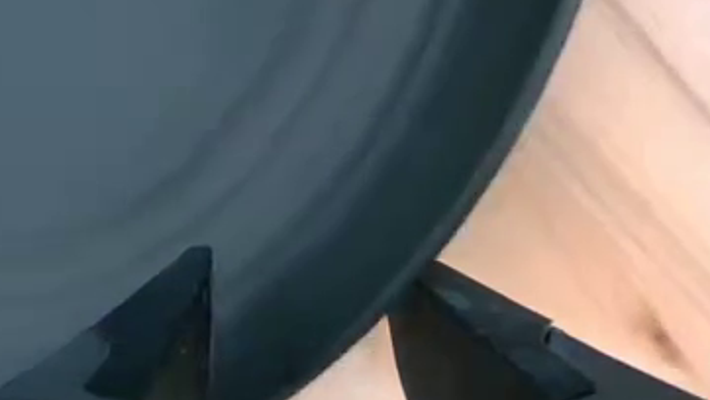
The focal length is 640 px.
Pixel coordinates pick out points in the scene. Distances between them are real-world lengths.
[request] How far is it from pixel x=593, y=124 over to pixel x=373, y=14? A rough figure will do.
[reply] Roughly 2 inches.
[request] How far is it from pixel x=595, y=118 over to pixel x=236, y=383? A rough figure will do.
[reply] Roughly 3 inches.
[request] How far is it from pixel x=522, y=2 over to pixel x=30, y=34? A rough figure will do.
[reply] Roughly 4 inches.
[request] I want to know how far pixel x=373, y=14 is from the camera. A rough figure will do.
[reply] Around 5 inches.
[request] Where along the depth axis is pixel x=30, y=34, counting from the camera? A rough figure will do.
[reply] I'd say 5 inches.
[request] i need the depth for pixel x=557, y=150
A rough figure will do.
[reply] Its depth is about 5 inches.
